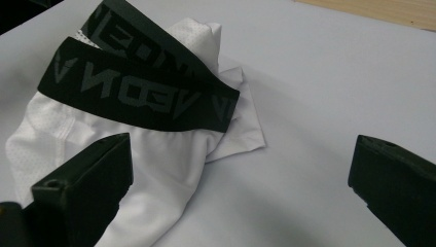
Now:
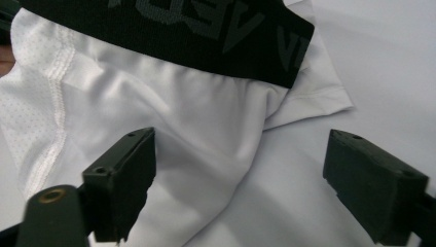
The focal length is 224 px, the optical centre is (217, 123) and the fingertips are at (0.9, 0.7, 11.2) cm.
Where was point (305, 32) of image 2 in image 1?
[233, 95]
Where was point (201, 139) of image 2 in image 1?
[160, 173]
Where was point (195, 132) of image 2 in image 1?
[156, 169]
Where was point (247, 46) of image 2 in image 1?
[190, 112]
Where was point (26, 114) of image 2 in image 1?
[32, 159]
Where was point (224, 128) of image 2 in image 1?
[176, 165]
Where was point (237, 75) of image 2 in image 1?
[184, 129]
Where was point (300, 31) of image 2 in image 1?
[229, 95]
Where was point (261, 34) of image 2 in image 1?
[200, 103]
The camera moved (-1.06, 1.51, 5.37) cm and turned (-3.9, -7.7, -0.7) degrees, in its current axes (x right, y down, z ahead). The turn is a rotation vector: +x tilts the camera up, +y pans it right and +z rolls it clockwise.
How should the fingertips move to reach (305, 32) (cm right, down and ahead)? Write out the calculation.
Same point in image 1: (233, 95)
Lens distortion: small
With the camera's turn undone = (233, 95) rotated by (3.9, 7.7, 0.7) degrees = (265, 79)
Disparity in y = 79 − 32 = 47 px
Pixels from centre = 79 − 123 = -44 px
Depth = (focal length × move down − pixels from centre × move ahead) / disparity = (224 × 1.51 − (-44) × 5.37) / 47 = (338.24 − (-236.28)) / 47 = 574.52 / 47 = 12.2 cm
Right of the camera = (x − centre x) × depth / focal length = (305 − 217) × 12.2 / 224 = 4.8 cm
Down from the camera = (y − centre y) × depth / focal length = (32 − 123) × 12.2 / 224 = -5.0 cm
Offset = (right, down, depth) − fingertips = (4.8, -5.0, 12.2) − (0.9, 0.7, 11.2) = (3.9, -5.7, 1.0) cm
Between the fingers? no
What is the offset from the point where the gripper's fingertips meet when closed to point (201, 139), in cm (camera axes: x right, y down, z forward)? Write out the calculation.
Same point in image 1: (160, 173)
Lens distortion: small
With the camera's turn undone = (160, 173) rotated by (3.9, 7.7, 0.7) degrees = (191, 156)
Disparity in y = 156 − 139 = 17 px
Pixels from centre = 156 − 123 = 33 px
Depth = (focal length × move down − pixels from centre × move ahead) / disparity = (224 × 1.51 − 33 × 5.37) / 17 = (338.24 − 177.21) / 17 = 161.03 / 17 = 9.5 cm
Right of the camera = (x − centre x) × depth / focal length = (201 − 217) × 9.5 / 224 = -0.7 cm
Down from the camera = (y − centre y) × depth / focal length = (139 − 123) × 9.5 / 224 = 0.7 cm
Offset = (right, down, depth) − fingertips = (-0.7, 0.7, 9.5) − (0.9, 0.7, 11.2) = (-1.6, 0.0, -1.7) cm
Between the fingers? yes
